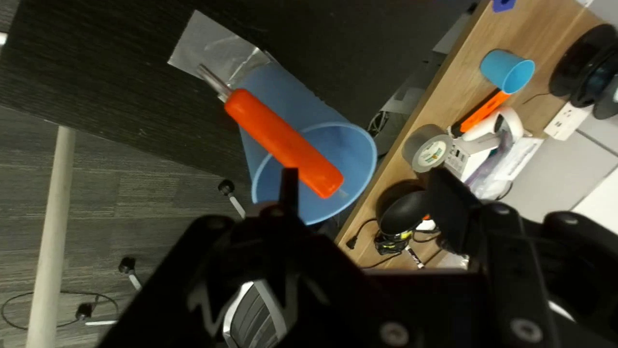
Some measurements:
The direct distance between the spot at pixel (x=173, y=226) and the orange handle located at (x=285, y=142) works out to one hundred seventy-six centimetres.
In this image, the depth of the orange handle located at (x=285, y=142) is roughly twenty centimetres.
The range from the camera to the spot at pixel (x=440, y=97) is eighty-two centimetres.
Between the spot at pixel (x=73, y=216) and the spot at pixel (x=574, y=16), the lens is nearest to the spot at pixel (x=574, y=16).
From the look of it, the spot at pixel (x=173, y=226) is one hundred eighty centimetres from the camera.
In this image, the depth of the spot at pixel (x=301, y=26) is roughly thirty-one centimetres.
